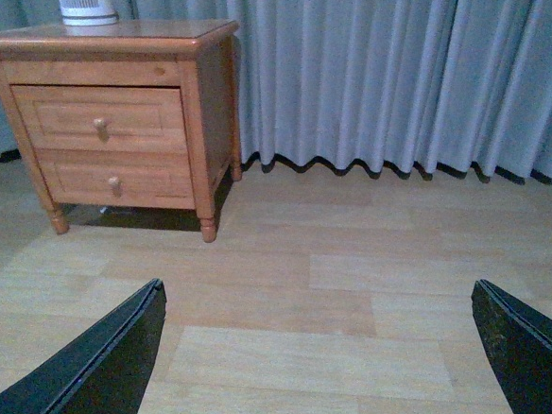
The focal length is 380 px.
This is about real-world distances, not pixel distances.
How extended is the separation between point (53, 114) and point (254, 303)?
0.622 m

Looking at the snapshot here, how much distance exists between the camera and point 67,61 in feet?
2.615

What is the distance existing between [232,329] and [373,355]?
28.3 centimetres

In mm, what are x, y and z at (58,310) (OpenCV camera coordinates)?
(-462, 220, 802)

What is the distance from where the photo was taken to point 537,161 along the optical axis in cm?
117.9

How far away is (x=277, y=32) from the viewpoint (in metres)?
1.052

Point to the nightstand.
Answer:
[111, 38]

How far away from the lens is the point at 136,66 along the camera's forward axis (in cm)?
78.3

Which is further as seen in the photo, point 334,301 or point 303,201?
point 303,201

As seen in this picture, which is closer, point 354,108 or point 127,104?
point 127,104

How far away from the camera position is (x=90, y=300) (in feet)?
2.725

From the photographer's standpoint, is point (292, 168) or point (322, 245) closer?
point (322, 245)

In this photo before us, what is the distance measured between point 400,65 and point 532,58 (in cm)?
35.5

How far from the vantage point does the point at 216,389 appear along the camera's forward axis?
25.49 inches

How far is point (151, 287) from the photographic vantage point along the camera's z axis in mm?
95

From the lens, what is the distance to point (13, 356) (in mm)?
703

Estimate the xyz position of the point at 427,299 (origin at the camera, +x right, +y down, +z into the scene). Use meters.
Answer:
(0.340, 0.207, 0.831)

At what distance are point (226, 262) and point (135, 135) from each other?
36.8 cm
